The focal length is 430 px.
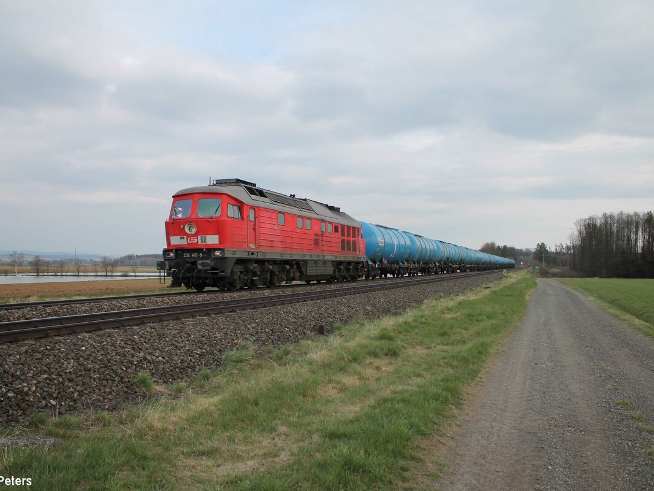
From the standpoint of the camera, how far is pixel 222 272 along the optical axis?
54.7 feet

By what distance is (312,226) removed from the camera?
23.6m

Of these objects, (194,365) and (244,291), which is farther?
(244,291)

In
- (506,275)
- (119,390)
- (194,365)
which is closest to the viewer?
(119,390)

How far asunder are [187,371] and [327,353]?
2.65 m

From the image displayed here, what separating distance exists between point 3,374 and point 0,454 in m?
2.36

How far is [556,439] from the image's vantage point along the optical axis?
482 centimetres

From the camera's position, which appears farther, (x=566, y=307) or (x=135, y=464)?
(x=566, y=307)

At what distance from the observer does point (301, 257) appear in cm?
2235

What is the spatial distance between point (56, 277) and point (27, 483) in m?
69.5

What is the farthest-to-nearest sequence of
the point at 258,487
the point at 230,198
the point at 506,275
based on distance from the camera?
the point at 506,275 > the point at 230,198 > the point at 258,487

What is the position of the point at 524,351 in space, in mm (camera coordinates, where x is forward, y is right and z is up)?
(9931, 4627, -2489)

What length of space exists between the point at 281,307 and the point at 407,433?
9459 millimetres

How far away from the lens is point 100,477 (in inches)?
143

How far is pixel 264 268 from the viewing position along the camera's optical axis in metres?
20.1

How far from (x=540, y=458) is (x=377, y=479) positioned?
72.2 inches

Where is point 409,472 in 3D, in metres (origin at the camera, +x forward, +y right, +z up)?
(3.96, 0.77, -2.10)

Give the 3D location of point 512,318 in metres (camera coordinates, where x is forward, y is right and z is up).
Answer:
(15.71, 6.84, -2.69)

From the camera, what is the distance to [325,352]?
8665 mm

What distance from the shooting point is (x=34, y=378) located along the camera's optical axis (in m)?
5.95

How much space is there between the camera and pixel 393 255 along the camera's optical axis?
120 ft

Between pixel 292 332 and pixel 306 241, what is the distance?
11.5m

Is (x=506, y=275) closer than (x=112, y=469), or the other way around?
(x=112, y=469)
